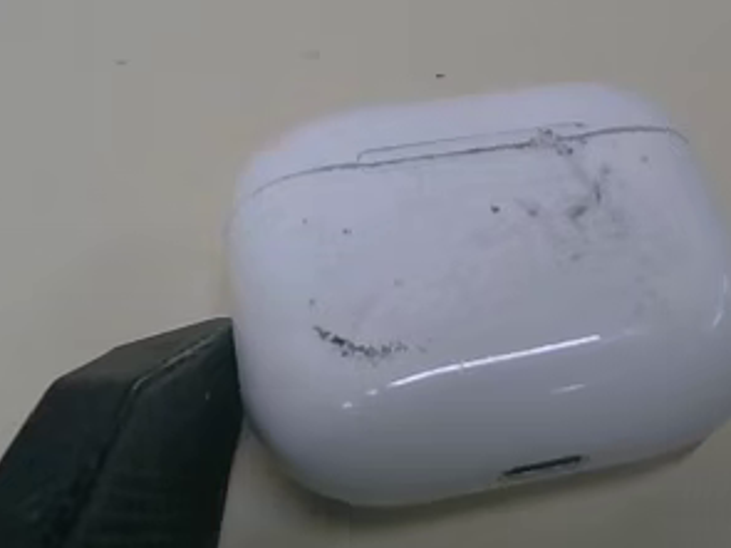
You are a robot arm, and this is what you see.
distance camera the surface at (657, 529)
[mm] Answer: Roughly 94 millimeters from the viewpoint.
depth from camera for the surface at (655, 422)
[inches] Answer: The camera is 3.4 inches from the surface at (655, 422).
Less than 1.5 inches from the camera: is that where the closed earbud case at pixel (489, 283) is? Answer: No.
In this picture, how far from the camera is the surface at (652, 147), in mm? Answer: It's about 96 millimeters away.
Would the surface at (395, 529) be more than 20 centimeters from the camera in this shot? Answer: No.
